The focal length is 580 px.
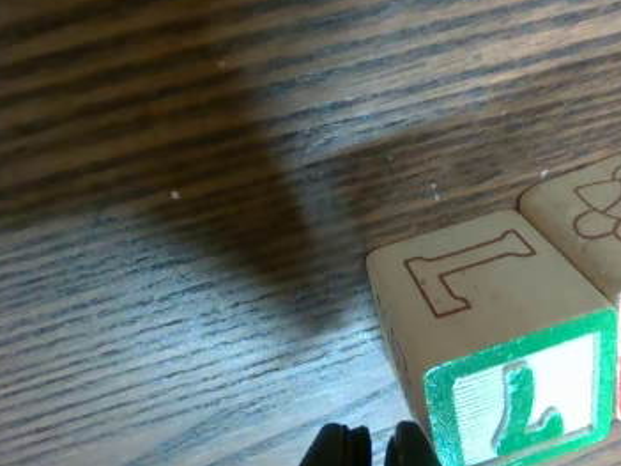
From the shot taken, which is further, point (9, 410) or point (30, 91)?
point (9, 410)

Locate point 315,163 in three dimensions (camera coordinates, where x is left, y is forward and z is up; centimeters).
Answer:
(-0.1, 9.1, 1.1)

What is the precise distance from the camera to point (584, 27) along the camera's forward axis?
87 millimetres

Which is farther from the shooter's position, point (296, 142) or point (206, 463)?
point (206, 463)

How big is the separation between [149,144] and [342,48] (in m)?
0.031

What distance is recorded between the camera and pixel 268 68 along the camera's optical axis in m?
0.083

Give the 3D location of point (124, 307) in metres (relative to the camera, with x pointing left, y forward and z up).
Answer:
(0.031, 0.098, -0.012)

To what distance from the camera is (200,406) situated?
11.2 centimetres

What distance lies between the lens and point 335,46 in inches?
3.26

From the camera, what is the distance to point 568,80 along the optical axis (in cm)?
9.1

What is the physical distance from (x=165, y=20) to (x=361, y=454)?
0.222ft

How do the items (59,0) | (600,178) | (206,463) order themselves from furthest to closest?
(206,463) → (600,178) → (59,0)

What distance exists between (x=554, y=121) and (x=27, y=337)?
95 millimetres

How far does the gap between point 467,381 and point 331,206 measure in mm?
36

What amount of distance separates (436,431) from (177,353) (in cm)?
4.9

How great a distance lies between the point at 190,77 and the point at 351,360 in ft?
0.200

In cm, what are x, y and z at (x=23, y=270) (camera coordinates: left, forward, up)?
(4.4, 9.2, -0.6)

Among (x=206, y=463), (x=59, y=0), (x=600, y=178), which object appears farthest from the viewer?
(x=206, y=463)

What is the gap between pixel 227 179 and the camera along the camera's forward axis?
90 mm

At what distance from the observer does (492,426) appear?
8.0cm

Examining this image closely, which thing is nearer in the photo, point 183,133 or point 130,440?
point 183,133

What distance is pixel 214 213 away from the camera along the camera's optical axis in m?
0.092

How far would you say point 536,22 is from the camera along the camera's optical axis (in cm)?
8.6
